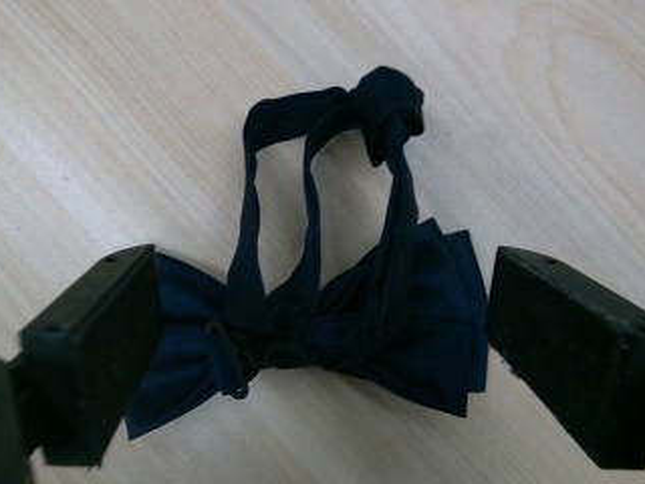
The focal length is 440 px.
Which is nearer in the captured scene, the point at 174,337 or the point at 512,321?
the point at 512,321

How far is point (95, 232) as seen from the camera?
5.25 inches

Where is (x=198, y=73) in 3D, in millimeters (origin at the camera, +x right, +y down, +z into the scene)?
(-40, -54, 137)

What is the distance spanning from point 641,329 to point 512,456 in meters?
0.09

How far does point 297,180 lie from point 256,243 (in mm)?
23

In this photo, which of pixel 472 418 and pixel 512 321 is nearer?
pixel 512 321

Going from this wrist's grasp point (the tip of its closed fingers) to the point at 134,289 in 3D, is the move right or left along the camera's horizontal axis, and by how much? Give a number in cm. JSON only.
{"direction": "left", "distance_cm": 3.5}

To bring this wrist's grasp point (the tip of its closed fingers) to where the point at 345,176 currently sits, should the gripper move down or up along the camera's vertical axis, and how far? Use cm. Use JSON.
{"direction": "up", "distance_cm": 2.7}

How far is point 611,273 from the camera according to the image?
5.52 inches

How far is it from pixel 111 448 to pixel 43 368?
8.8 centimetres

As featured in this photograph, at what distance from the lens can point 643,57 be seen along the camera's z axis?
14.2 cm

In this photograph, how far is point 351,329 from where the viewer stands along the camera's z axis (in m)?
0.12

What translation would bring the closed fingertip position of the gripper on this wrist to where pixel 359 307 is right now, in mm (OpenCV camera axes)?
(11, 13, 17)

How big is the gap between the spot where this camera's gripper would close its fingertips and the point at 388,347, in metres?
0.03

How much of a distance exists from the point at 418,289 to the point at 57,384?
9.5 cm

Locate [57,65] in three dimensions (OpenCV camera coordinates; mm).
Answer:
(-87, -58, 135)

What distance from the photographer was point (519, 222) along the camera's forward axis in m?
0.14

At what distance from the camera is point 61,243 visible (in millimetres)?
133

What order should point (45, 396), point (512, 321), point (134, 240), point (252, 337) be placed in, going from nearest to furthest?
point (45, 396) → point (512, 321) → point (252, 337) → point (134, 240)

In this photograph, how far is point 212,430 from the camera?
0.13 meters

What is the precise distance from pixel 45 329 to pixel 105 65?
0.11 m

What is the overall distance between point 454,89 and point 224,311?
97 mm

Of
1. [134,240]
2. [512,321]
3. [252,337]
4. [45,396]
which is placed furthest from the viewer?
[134,240]

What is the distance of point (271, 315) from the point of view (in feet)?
0.37

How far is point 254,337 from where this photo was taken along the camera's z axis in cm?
11.2

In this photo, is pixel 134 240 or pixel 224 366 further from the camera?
pixel 134 240

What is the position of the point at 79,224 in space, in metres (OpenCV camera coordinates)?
(-0.077, -0.005, 0.133)
